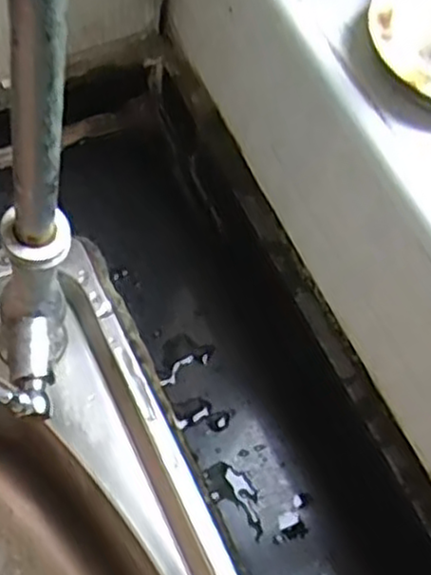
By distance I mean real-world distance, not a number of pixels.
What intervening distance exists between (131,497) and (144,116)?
250mm

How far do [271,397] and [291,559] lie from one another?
8.8cm

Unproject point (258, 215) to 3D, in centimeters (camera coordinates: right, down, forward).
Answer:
(2.3, -4.0, 41.8)

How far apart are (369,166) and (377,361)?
0.331ft

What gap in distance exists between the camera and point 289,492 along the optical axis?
15.66 inches

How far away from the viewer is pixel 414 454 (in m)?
0.368

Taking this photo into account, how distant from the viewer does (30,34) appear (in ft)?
0.702

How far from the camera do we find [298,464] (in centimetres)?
40.5

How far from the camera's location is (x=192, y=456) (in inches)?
15.67

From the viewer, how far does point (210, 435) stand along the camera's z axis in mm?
406

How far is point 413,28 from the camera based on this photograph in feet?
1.101

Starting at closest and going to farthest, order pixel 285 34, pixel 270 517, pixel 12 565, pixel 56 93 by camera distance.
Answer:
pixel 56 93, pixel 285 34, pixel 270 517, pixel 12 565

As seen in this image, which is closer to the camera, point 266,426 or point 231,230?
point 266,426

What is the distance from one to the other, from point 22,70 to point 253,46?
17.9 centimetres

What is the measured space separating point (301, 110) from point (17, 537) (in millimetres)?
376

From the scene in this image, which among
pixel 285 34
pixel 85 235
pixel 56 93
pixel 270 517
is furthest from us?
pixel 85 235

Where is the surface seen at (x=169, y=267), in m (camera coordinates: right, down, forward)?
(-0.029, -0.012, 0.452)

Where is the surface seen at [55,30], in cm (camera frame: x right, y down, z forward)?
(-4.8, -7.6, 21.4)

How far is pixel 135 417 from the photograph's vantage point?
1.303 ft

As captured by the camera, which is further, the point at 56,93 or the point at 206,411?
the point at 206,411

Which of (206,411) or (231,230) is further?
(231,230)

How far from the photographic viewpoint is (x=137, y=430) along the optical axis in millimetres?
394

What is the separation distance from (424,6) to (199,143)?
0.509 ft
